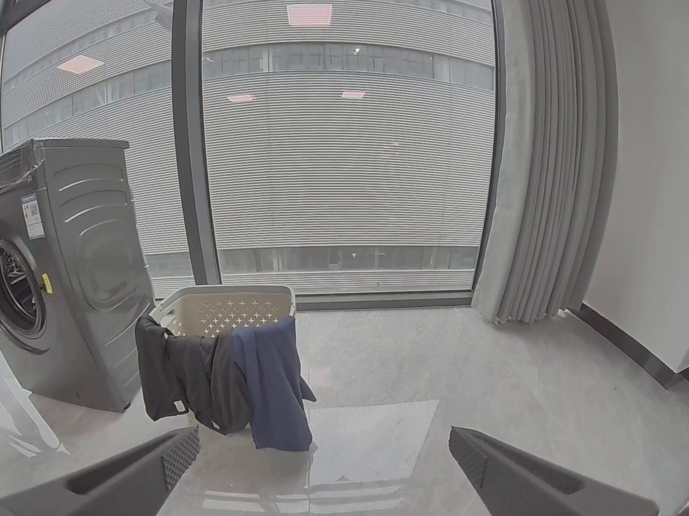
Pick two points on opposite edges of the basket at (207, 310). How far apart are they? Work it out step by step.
True size ≈ 40.9 cm
Opposite edges: (151, 312), (295, 308)
Apparent size = √((295 − 151)² + (312 − 308)²) = 144 px
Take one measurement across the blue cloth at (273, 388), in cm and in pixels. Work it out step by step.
True size ≈ 13.4 cm
Opposite edges: (248, 395), (304, 381)
Apparent size = √((304 − 248)² + (395 − 381)²) = 58 px
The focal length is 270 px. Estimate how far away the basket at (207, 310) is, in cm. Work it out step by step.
Depth = focal length × true size / apparent size = 270 × 40.9 / 144 = 76.7 cm
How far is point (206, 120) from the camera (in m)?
1.041
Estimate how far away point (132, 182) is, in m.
1.118
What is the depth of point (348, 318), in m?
1.315
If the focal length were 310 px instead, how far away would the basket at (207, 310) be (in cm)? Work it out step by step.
Depth = focal length × true size / apparent size = 310 × 40.9 / 144 = 88.0 cm
